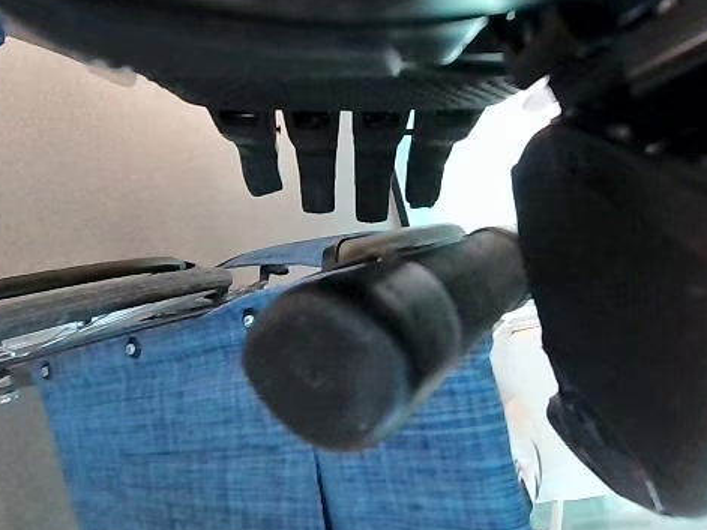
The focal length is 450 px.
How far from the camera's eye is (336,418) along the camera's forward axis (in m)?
0.066

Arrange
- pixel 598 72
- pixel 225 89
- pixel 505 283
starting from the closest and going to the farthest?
pixel 598 72 → pixel 225 89 → pixel 505 283

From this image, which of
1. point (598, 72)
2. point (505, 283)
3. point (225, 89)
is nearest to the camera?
point (598, 72)

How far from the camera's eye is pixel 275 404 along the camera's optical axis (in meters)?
0.073

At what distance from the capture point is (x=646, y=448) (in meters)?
0.058

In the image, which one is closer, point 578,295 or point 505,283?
point 578,295

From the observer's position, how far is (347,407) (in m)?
0.065

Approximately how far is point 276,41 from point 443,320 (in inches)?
1.92

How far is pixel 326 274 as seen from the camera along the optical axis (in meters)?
0.076

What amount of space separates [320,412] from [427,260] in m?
0.037

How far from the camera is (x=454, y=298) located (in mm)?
82

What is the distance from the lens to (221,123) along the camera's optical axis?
0.393 feet

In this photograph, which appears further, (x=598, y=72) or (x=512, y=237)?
(x=512, y=237)

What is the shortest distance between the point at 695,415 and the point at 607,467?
0.020 meters

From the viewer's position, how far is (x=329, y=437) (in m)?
0.069

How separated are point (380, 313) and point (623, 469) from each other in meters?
0.040

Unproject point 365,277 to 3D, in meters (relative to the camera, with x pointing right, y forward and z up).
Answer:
(0.002, 0.074, -0.002)

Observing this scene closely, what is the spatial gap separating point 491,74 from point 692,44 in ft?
0.092

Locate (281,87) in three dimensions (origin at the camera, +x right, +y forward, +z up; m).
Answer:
(-0.011, 0.069, 0.027)

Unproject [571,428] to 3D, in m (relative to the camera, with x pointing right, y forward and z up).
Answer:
(0.033, 0.069, -0.025)

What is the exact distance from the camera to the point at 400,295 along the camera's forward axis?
2.86 inches

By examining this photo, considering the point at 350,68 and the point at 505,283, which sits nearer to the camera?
the point at 350,68

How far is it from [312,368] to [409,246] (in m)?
0.045
